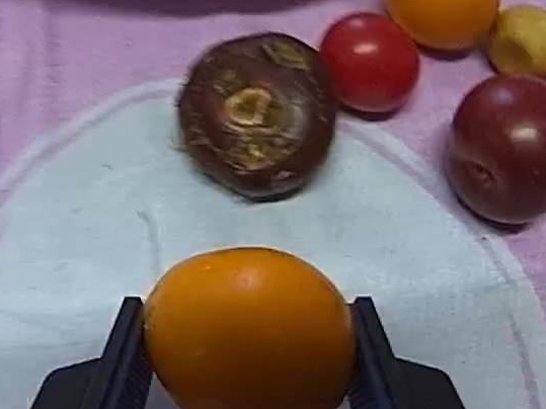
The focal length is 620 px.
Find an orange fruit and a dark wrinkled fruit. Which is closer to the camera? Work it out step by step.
Orange fruit: pixel (248, 342), depth ≈ 9.9 cm
Dark wrinkled fruit: pixel (256, 117), depth ≈ 15.2 cm
Depths: 9.9 < 15.2
Answer: orange fruit
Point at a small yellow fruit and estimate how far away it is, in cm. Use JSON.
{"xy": [526, 41], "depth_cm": 17.5}
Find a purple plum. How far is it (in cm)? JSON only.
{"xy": [515, 150], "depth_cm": 14.3}
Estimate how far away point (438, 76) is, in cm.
18.9
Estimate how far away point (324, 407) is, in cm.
10.3
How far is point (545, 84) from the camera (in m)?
0.148
